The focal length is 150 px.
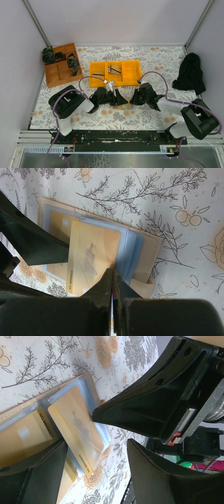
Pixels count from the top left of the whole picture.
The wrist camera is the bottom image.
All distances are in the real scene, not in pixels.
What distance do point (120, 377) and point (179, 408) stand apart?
0.145m

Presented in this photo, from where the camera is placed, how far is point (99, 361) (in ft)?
0.700

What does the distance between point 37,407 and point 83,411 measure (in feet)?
0.163

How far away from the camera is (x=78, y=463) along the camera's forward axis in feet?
0.512

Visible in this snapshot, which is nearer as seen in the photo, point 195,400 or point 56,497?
point 56,497

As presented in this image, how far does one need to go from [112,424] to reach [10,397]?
105 millimetres

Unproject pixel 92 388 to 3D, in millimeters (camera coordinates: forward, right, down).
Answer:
(194, -26, -41)

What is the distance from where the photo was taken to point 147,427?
0.587ft

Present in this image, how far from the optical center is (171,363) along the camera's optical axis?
0.144 metres

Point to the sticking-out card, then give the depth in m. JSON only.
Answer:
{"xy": [76, 430], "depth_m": 0.150}

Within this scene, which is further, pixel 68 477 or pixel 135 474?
pixel 68 477

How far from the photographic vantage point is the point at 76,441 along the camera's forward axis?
0.148 m

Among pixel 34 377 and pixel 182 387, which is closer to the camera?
pixel 34 377

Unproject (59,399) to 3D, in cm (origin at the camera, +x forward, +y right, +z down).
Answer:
(13.4, -4.8, -1.8)

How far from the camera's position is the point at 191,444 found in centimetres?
36.3

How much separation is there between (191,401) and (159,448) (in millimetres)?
290

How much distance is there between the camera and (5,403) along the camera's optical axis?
10.3cm

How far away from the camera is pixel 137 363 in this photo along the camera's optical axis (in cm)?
35.3
